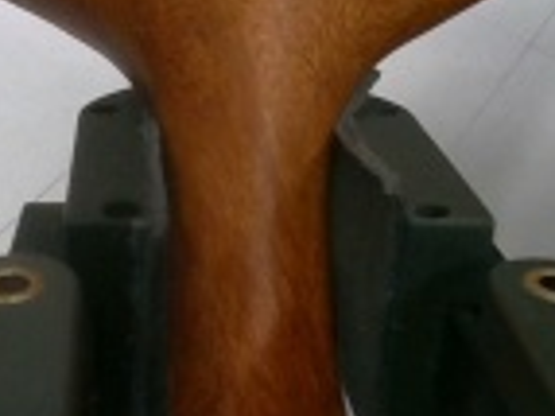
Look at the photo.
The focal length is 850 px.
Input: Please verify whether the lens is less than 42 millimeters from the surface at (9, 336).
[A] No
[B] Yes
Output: A
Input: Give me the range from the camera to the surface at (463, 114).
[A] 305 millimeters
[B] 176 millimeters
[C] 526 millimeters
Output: A
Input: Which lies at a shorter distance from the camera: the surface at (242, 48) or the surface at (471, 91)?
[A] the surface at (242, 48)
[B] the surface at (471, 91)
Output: A
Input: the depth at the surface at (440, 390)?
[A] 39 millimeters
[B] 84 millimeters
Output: B
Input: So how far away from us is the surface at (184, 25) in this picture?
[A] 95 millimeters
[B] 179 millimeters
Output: A
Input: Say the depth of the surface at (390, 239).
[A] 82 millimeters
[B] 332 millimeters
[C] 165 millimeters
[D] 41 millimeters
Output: A
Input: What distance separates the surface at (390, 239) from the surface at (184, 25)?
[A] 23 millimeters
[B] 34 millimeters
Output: B
